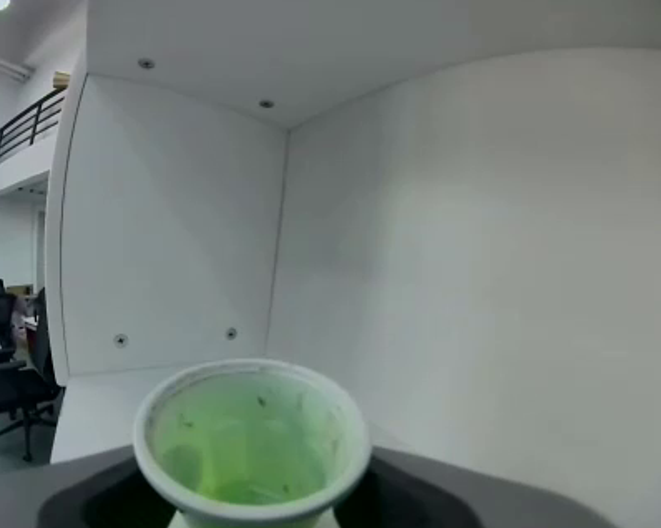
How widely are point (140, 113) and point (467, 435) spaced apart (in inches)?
15.36

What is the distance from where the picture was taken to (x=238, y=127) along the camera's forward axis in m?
0.275

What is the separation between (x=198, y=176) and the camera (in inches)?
9.57

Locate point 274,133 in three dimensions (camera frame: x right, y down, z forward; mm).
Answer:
(-64, -171, 314)

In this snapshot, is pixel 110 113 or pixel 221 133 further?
pixel 221 133

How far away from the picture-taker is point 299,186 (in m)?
0.302

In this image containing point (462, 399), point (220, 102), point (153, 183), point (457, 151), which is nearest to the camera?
point (462, 399)

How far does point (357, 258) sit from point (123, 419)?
238 millimetres

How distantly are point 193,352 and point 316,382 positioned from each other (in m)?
0.215

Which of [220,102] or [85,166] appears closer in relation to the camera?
[85,166]

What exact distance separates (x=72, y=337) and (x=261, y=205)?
25.9cm

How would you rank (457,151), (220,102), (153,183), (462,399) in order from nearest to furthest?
(462,399) → (457,151) → (153,183) → (220,102)

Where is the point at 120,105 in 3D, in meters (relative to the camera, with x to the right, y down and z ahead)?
(-0.187, -0.169, 0.176)

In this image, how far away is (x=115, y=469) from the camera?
0.132 feet

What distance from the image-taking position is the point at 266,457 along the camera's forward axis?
94mm

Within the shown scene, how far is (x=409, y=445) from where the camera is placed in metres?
0.174

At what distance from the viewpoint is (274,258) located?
1.061ft

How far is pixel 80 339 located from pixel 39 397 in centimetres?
203.6

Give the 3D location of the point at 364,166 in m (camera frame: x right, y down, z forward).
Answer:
(0.033, -0.090, 0.239)

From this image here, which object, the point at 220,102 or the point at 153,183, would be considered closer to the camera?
the point at 153,183

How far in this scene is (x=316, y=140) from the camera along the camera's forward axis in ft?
0.947

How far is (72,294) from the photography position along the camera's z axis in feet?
0.491

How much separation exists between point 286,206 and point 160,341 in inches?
8.70
